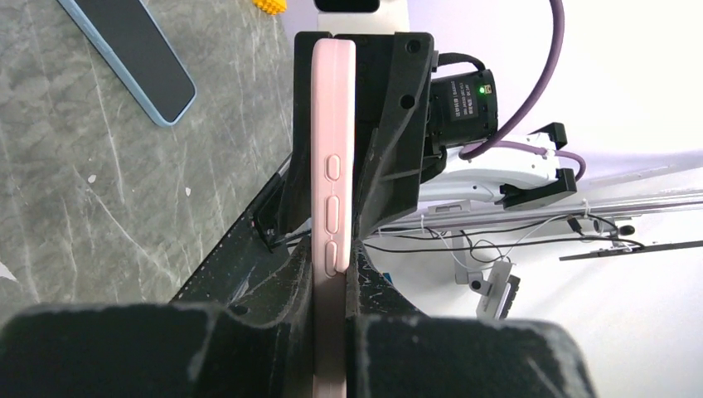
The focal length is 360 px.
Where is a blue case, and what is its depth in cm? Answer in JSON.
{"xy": [115, 65], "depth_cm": 30.8}
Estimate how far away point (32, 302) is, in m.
0.234
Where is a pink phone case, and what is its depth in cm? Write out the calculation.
Position in the image: (335, 51)
Edges: (312, 217), (351, 218)
Size in pixels = sqrt((351 - 312)**2 + (218 - 217)**2) = 39 px
Real size ~ 1.1 cm
Depth = focal length * real size / size in pixels = 360 * 1.1 / 39 = 10.2 cm
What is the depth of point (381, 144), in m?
0.174
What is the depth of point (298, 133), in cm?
18.1
